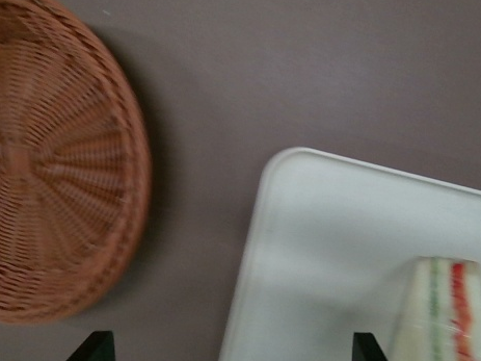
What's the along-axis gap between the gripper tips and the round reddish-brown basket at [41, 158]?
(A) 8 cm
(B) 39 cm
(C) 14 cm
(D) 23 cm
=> D
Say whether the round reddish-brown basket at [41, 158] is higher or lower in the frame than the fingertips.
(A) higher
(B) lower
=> A
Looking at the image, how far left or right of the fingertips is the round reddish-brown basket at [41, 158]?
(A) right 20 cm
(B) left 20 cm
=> B
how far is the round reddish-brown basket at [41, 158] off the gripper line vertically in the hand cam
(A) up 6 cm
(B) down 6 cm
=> A
